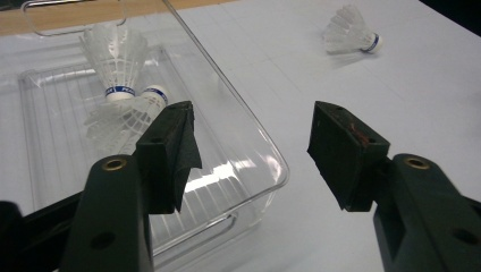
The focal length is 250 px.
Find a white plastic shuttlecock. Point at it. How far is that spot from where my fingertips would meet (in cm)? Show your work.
Where the fingertips would meet: at (251, 125), depth ≈ 10.8 cm
White plastic shuttlecock: at (119, 121), depth ≈ 21.9 cm
Ahead = object depth − fingertip depth = 21.9 − 10.8 = 11.1 cm
Right of the fingertips ≈ -11.3 cm
Down from the fingertips ≈ -0.8 cm
Total distance = √(ahead² + right² + down²) = √(11.1² + (-11.3)² + (-0.8)²) = 15.9 cm
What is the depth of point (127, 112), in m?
0.220
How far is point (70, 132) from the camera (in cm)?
22.8
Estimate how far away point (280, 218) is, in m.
0.204
